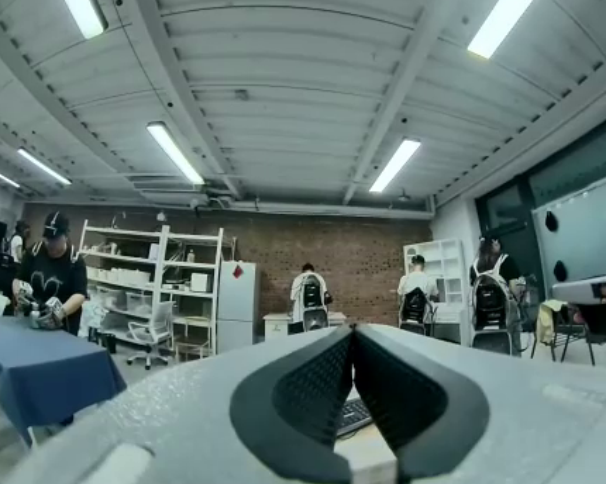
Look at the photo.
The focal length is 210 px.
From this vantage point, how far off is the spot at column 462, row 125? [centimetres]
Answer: About 174.8 centimetres.
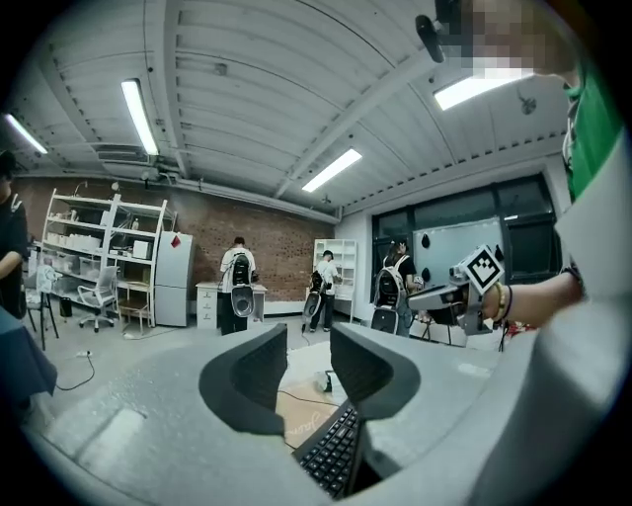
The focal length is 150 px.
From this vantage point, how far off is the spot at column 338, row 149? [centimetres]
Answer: About 195.6 centimetres.
